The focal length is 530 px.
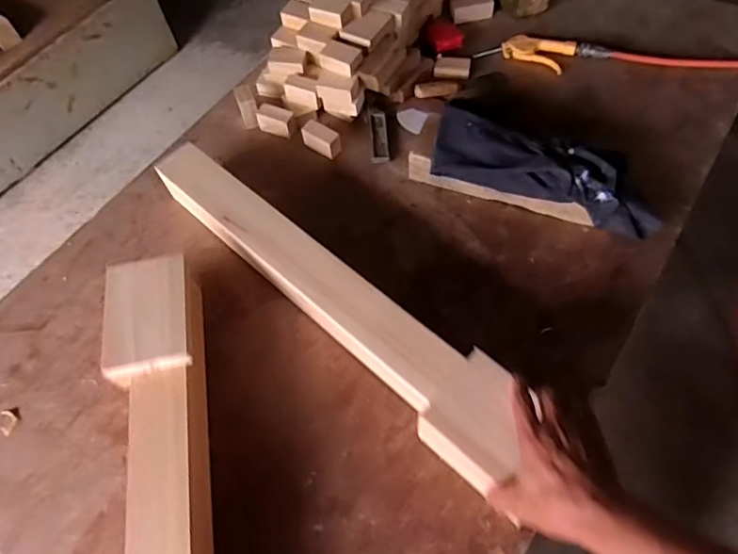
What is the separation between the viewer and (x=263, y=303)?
0.813 meters

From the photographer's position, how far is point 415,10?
1.064m

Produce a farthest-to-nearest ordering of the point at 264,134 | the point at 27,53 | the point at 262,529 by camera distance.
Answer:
the point at 27,53, the point at 264,134, the point at 262,529

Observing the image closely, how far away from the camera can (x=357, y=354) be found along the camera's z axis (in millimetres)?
752

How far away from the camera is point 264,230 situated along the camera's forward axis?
76.7cm

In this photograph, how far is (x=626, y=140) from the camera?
913mm

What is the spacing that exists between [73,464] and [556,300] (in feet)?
2.324

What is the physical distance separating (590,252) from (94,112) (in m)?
2.226

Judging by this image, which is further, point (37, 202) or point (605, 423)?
point (37, 202)

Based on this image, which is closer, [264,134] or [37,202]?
[264,134]

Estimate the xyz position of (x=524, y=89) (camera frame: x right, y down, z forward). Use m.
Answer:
(0.299, -0.359, 1.014)

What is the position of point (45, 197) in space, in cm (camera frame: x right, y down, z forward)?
(-128.3, -31.6, 209.2)

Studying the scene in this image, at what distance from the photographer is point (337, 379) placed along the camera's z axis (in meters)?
0.745

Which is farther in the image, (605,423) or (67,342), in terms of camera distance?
(605,423)

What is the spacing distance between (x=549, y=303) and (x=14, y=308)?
83.3cm

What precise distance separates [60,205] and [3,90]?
443mm

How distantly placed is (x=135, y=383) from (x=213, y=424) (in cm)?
12.2

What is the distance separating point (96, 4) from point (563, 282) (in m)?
2.137

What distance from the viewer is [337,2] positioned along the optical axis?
3.164 feet

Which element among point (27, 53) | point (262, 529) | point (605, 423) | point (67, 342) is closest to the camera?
point (262, 529)

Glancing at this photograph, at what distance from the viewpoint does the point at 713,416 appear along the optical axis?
1.505 m

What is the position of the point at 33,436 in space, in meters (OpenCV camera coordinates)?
(-0.465, 0.221, 0.731)

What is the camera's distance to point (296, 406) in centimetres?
73.5
